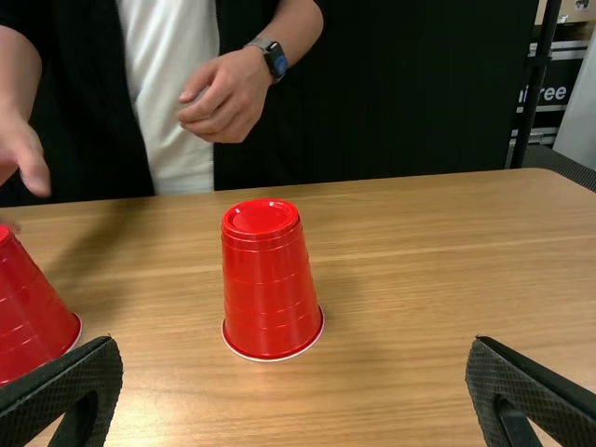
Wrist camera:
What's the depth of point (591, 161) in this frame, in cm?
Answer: 203
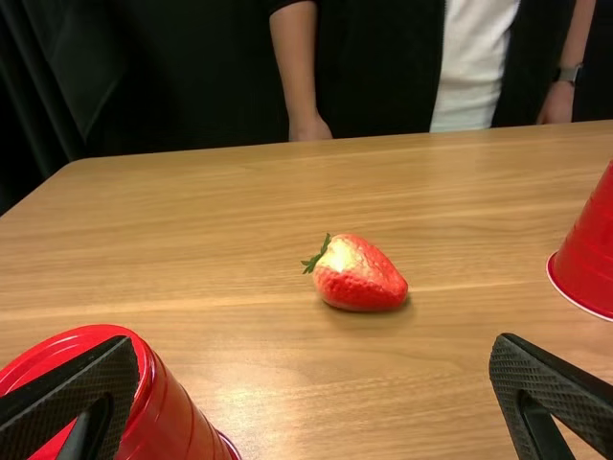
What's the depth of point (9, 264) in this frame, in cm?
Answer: 39
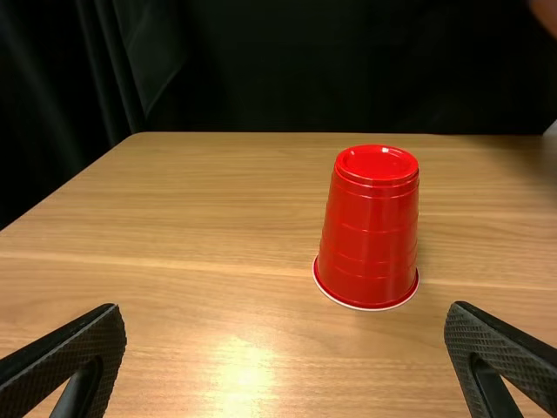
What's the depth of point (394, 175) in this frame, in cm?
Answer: 24
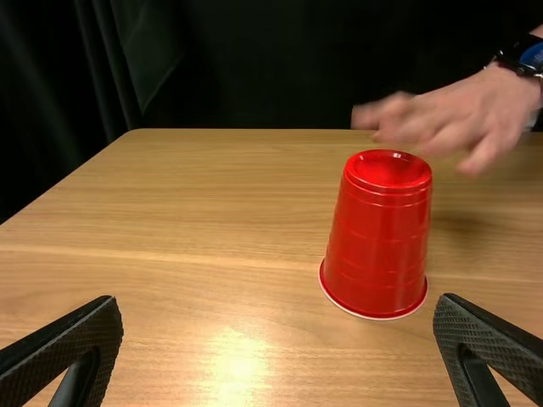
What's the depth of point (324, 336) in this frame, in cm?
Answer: 25
